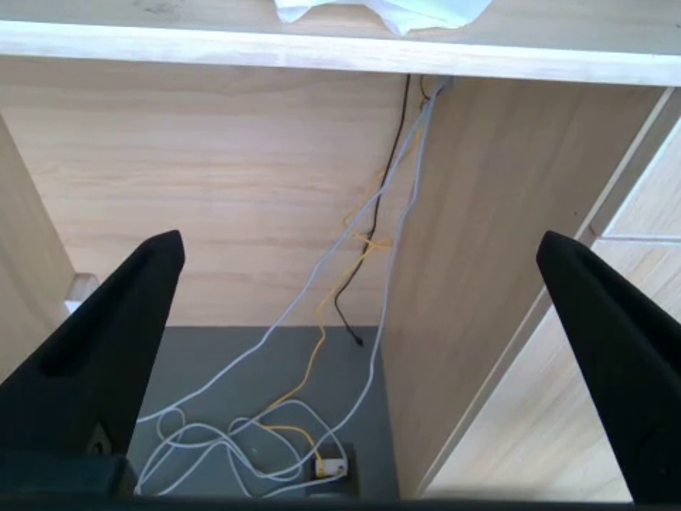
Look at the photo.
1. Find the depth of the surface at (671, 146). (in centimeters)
Approximately 31.6 centimeters.
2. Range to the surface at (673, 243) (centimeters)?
Depth: 38.4 centimeters.
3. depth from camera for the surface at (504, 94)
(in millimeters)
It's about 575 millimeters away.
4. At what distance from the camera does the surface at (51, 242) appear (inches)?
Looks like 39.1 inches.
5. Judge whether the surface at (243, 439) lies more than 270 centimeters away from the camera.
nope
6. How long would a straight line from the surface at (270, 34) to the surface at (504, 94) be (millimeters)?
Around 419 millimeters, point to point.
